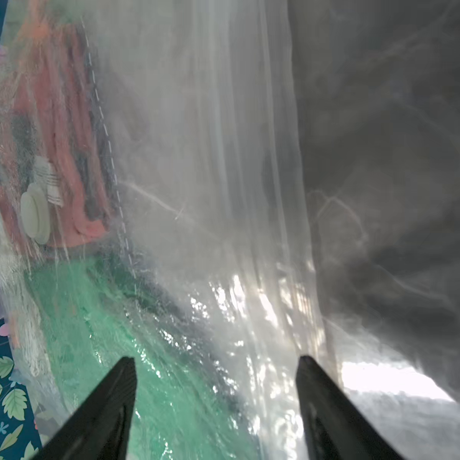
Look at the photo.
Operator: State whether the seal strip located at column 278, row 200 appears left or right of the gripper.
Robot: The seal strip located at column 278, row 200 is positioned to the gripper's right.
